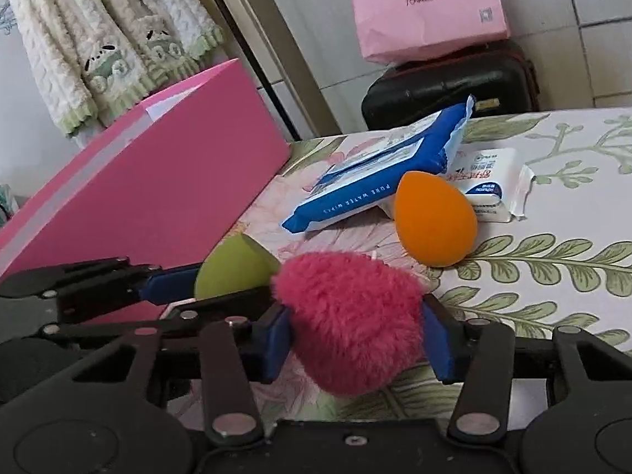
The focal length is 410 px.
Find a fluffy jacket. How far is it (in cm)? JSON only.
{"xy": [110, 23], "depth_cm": 88.8}
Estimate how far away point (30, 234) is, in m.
0.340
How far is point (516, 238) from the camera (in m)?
0.199
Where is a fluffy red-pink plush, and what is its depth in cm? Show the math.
Position in the image: (355, 308)
Edge pixels: (335, 252), (382, 386)
Size in the image = √((382 - 335)² + (386 - 252)²) = 142 px
Real size ≈ 4.9 cm
Distance from the camera = focal length × real size / size in the image = 410 × 4.9 / 142 = 14.1 cm
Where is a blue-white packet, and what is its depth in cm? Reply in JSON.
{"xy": [359, 183], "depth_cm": 23.1}
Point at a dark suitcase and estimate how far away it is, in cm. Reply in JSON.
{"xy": [494, 73], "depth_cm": 71.3}
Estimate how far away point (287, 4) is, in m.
0.967
